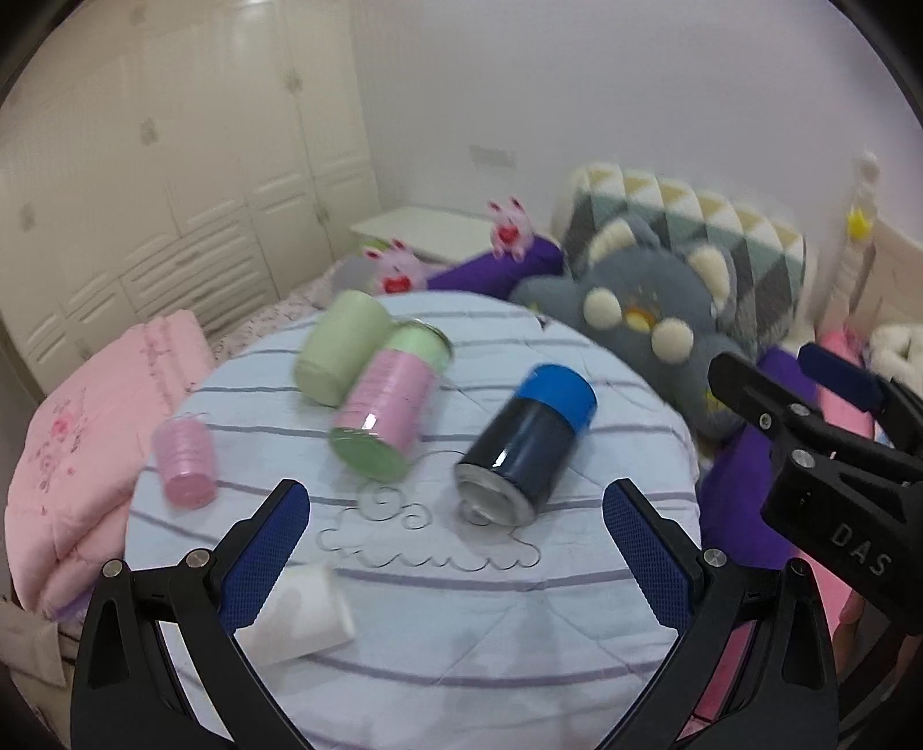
Which way would a fan aimed from the pink cup at pixel column 184, row 449 at the blue-and-black glossy cylindrical cup at pixel column 507, row 475 push the air, left or right as seen by the camera?
A: left
B: right
-> B: right
A box must be placed so both the blue-and-black glossy cylindrical cup at pixel column 507, row 475 and the pink cup at pixel column 184, row 449 are to its left in the image. Which one should it sit just beside, the blue-and-black glossy cylindrical cup at pixel column 507, row 475 or the pink cup at pixel column 184, row 449?
A: the blue-and-black glossy cylindrical cup
B: the pink cup
-> A: the blue-and-black glossy cylindrical cup
